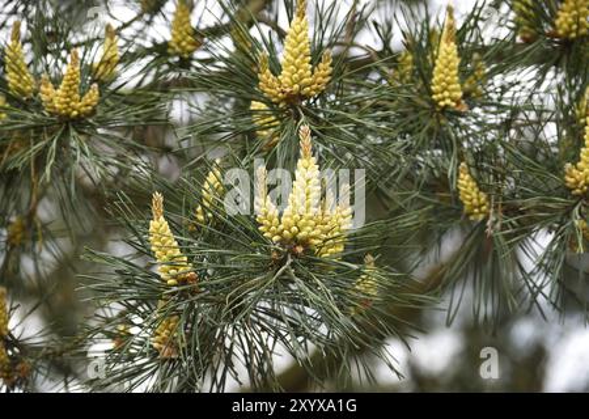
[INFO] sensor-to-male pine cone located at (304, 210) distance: 0.720m
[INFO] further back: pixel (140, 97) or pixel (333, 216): pixel (140, 97)
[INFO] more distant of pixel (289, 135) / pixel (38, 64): pixel (38, 64)
